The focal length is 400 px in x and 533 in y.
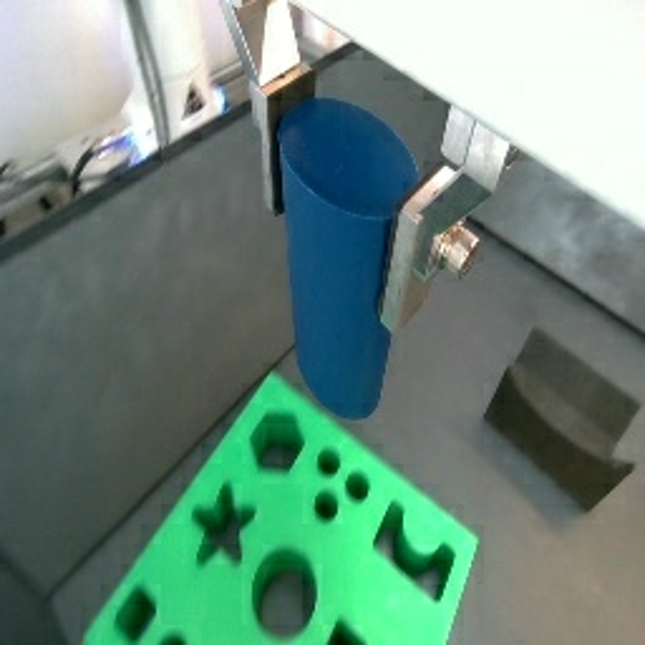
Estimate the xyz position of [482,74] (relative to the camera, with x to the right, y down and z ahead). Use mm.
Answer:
(31, -34, 71)

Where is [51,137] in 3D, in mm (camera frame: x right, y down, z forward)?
(-499, -267, 739)

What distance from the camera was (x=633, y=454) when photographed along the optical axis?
0.43 meters

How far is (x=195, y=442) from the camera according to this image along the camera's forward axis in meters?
0.43

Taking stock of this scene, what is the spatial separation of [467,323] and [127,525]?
1.430ft

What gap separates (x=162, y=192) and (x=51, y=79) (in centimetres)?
48.5

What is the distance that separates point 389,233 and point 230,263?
1.151 ft

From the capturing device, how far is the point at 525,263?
577mm

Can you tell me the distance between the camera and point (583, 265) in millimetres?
537

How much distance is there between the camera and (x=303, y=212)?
126 millimetres

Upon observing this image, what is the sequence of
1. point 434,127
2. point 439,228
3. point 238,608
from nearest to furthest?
point 439,228
point 238,608
point 434,127

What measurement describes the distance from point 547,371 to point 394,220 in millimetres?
433

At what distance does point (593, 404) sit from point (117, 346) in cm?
51.3

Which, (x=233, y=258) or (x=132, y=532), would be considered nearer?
(x=132, y=532)

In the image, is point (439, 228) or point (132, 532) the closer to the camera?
point (439, 228)

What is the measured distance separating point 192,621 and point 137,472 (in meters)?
0.14

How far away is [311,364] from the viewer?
17.0 cm

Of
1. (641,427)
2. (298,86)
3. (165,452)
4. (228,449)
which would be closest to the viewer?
(298,86)

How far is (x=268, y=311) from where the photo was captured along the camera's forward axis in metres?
0.48

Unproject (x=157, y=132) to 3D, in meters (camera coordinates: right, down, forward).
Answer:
(-0.231, -0.213, 0.575)

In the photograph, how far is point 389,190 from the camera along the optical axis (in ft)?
0.41

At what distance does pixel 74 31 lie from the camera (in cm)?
70.0

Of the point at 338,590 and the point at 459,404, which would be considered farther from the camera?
the point at 459,404
